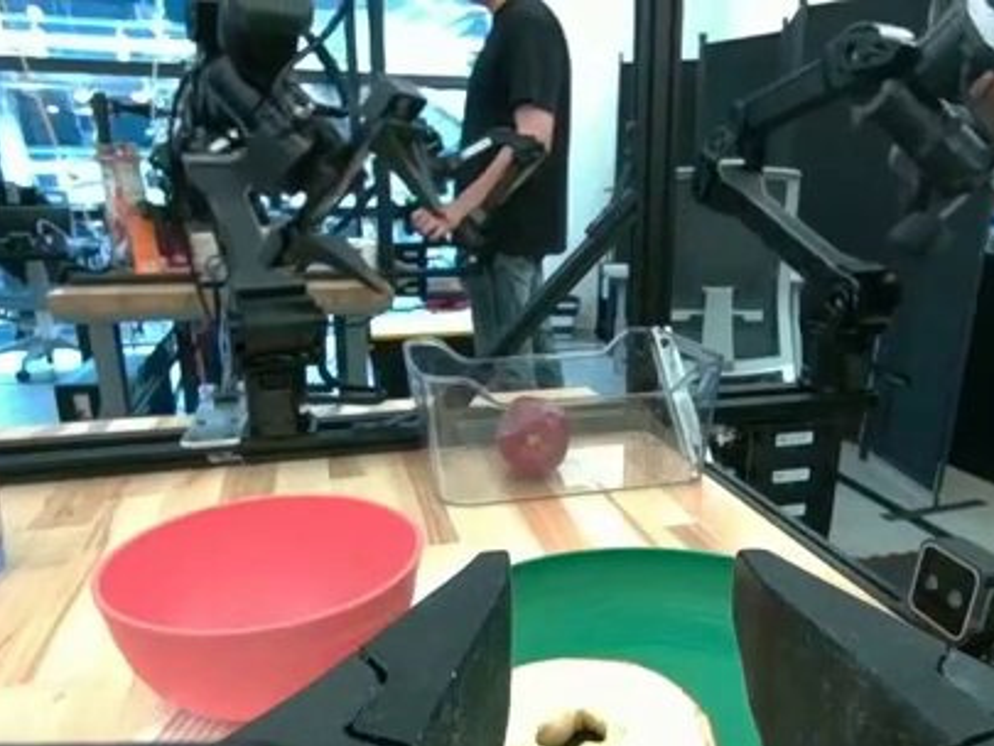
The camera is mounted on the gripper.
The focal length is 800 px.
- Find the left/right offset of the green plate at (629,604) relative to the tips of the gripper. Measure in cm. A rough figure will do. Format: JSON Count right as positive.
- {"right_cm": 3}
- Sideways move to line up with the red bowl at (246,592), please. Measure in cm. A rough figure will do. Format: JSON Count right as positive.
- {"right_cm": -18}
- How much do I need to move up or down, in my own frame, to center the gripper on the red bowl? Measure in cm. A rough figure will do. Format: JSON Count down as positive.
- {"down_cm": 17}
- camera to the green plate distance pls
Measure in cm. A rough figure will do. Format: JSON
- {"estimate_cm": 45}
